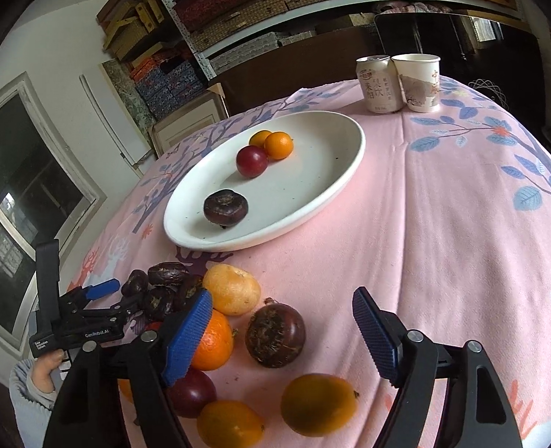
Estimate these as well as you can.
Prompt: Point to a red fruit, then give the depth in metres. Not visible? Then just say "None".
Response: x=251, y=161, 0.26 m

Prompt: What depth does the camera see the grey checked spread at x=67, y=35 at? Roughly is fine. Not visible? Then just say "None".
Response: None

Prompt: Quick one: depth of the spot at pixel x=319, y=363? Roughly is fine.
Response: About 0.12 m.

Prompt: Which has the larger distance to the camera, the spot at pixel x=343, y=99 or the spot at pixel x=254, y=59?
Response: I think the spot at pixel x=254, y=59.

